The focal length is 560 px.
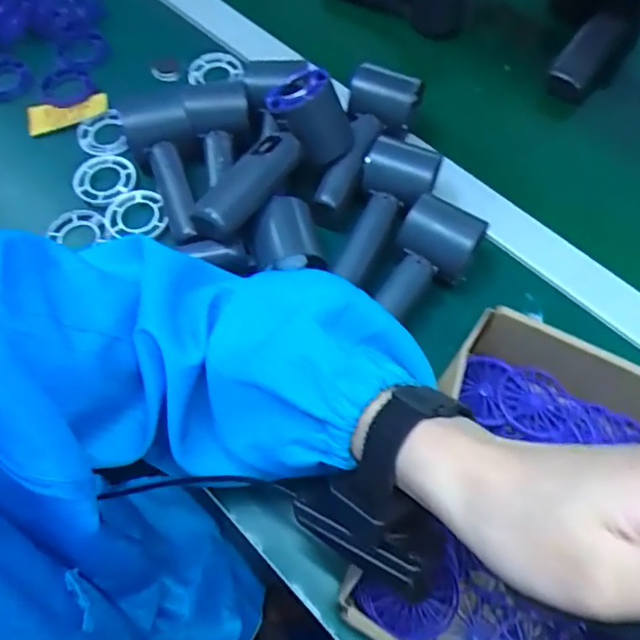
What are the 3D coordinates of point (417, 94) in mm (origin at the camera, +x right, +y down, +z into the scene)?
(86, -199, 490)

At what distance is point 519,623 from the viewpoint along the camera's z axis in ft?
1.092

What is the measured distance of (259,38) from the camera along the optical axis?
1.731 ft

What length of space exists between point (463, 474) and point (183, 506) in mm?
362

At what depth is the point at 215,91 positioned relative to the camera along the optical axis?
46.2cm

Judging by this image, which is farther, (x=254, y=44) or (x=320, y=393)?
(x=254, y=44)

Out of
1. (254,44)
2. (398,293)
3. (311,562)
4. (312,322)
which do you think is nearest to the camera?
(312,322)

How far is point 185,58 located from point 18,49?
0.517 feet

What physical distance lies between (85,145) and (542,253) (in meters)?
0.404

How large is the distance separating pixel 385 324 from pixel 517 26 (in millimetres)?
413

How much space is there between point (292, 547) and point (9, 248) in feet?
0.802

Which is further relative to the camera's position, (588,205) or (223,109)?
(588,205)

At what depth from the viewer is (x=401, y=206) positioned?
0.430 meters

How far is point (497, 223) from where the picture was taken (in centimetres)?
46.0

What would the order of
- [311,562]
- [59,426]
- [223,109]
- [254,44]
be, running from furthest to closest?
[254,44]
[223,109]
[311,562]
[59,426]

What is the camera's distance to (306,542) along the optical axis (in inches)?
14.20

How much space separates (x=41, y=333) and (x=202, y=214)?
0.163 metres

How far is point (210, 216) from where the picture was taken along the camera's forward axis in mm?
385

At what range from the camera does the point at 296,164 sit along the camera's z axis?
41.6 centimetres

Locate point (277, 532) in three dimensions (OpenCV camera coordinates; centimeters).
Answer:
(-2.8, 14.0, 36.5)

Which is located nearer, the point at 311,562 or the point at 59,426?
the point at 59,426

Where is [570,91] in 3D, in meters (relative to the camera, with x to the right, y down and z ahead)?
(0.238, -0.217, 0.526)

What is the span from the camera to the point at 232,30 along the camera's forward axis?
53.0 centimetres
